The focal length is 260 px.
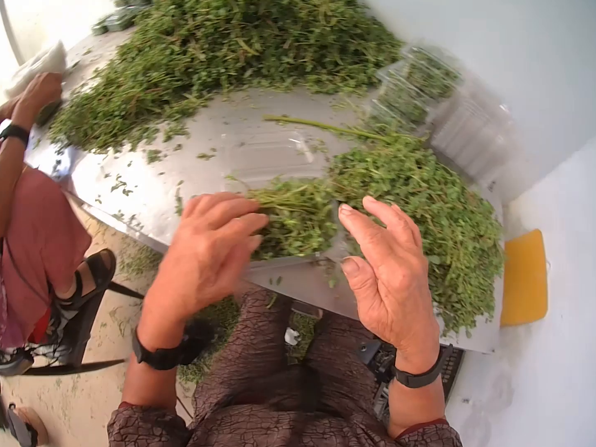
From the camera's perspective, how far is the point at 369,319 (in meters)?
0.20

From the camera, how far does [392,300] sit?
0.19 meters

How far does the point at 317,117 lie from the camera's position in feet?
1.36

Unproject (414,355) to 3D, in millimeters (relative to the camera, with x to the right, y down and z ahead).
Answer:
(112, 126, 201)

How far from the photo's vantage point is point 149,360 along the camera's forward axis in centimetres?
20.0

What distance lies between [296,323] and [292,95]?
0.80 m

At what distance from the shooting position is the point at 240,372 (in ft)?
1.24

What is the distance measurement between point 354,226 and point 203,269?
135 millimetres

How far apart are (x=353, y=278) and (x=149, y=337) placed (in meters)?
0.20

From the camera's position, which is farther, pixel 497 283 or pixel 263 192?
pixel 497 283

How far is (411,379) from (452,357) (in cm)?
79.2

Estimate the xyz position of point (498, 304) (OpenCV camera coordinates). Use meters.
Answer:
(0.346, 0.137, 0.319)

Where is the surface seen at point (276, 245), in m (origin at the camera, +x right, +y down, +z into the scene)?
(-0.023, 0.023, 0.270)

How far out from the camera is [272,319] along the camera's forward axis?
42.9 centimetres

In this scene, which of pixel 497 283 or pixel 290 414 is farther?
pixel 497 283

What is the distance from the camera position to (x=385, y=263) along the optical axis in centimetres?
19.6

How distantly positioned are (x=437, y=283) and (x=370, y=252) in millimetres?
185

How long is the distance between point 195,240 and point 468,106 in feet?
1.31

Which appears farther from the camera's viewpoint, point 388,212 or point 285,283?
point 285,283

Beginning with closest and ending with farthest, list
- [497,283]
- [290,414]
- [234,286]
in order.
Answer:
[234,286] < [290,414] < [497,283]

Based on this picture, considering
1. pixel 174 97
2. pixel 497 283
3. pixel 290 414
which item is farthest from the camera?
pixel 174 97

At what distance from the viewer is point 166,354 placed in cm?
21.0

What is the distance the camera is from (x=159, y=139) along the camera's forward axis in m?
0.34
